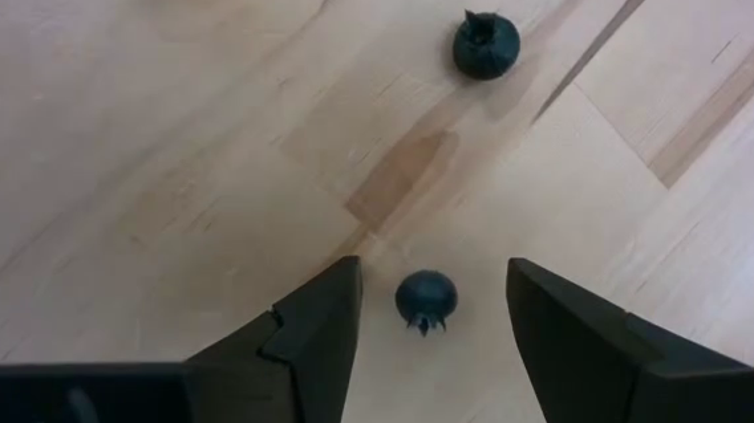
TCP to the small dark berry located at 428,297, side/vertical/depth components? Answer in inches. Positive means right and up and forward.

[-0.1, -0.1, -0.2]

